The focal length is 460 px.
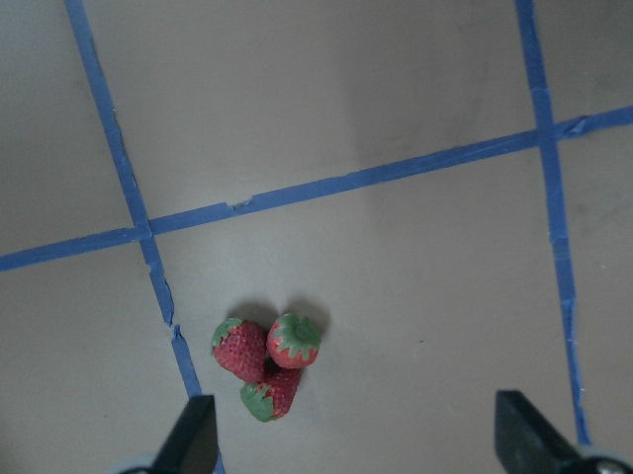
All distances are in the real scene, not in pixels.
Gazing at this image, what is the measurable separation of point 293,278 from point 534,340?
15.5 cm

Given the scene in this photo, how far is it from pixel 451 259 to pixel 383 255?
4.1 cm

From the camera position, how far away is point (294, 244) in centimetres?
27.9

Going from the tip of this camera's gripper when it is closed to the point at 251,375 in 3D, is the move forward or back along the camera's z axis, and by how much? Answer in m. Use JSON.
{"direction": "forward", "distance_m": 0.108}

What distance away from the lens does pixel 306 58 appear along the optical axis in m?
0.26

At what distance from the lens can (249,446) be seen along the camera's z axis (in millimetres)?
310

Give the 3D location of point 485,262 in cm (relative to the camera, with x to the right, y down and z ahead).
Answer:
(10.1, 1.4, 27.7)

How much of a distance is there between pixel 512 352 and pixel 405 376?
0.07 metres

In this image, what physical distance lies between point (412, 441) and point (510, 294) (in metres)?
0.12

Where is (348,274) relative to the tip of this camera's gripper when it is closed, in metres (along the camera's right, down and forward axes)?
(0.007, -0.036, 0.122)

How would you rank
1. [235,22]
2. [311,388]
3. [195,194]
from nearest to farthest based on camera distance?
[235,22] → [195,194] → [311,388]

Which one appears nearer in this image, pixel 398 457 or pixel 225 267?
pixel 225 267

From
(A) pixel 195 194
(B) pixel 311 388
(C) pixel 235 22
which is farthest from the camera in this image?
(B) pixel 311 388

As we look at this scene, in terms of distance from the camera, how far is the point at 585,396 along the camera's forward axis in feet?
0.96

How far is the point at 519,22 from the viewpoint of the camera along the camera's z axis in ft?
0.82

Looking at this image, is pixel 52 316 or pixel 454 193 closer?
pixel 454 193

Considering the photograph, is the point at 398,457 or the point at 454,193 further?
the point at 398,457

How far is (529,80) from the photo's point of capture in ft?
0.84

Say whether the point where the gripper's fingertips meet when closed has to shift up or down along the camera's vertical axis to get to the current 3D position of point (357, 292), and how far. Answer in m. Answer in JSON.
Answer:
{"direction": "up", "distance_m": 0.024}

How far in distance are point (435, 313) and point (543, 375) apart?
81 millimetres

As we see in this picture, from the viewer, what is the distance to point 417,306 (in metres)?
0.28

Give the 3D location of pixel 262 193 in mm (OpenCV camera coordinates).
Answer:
(-33, -27, 273)

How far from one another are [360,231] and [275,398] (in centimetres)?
11.1

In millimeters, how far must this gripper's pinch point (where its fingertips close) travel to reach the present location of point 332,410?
152

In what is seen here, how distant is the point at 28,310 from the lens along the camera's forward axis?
0.29m

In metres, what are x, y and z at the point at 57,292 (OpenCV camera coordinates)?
(-0.165, 0.034, 0.290)

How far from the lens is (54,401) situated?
306 millimetres
